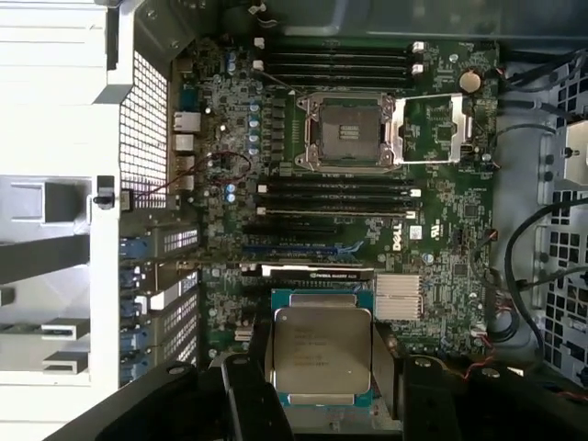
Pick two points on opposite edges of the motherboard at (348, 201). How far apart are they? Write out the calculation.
Real span: about 30.3 cm
Edges: (179, 201), (491, 201)
Apparent span = 491 - 179 = 312 px
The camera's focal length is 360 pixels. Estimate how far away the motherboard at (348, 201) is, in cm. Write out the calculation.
Distance from the camera = focal length * real span / apparent span = 360 * 30.3 / 312 = 35.0 cm
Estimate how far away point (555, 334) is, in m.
0.352
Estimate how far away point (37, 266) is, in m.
0.305
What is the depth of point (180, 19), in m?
0.268
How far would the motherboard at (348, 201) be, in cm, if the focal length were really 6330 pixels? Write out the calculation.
Distance from the camera = focal length * real span / apparent span = 6330 * 30.3 / 312 = 614.7 cm
